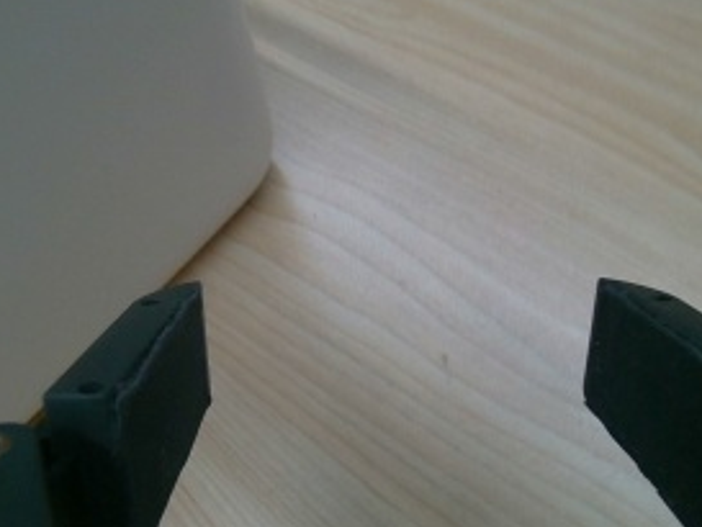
Q: Which is at less depth: the surface at (x=21, y=142) or the surface at (x=353, y=152)?
A: the surface at (x=21, y=142)
Q: Say the depth of the surface at (x=50, y=284). (Unit: centimeters)
A: 15.5 centimeters
Q: please estimate depth for the surface at (x=471, y=60)
(Unit: centimeters)
A: 26.9 centimeters
Q: Could you estimate how far the surface at (x=248, y=237) is from the camera in centimeters?
A: 23.1 centimeters
Q: How far apart, point to point, are the surface at (x=50, y=284) and the surface at (x=471, y=60) in centimeters?
A: 20.9 centimeters
Q: For this image, is the camera closer to the surface at (x=669, y=322) or not, when compared with the surface at (x=451, y=461)?
A: yes
Q: So how far is the surface at (x=669, y=322) from the surface at (x=353, y=152) in centimeters?
A: 18.3 centimeters
Q: how far between the surface at (x=248, y=237) and the surface at (x=451, y=461)
(Unit: centimeters)
A: 11.7 centimeters
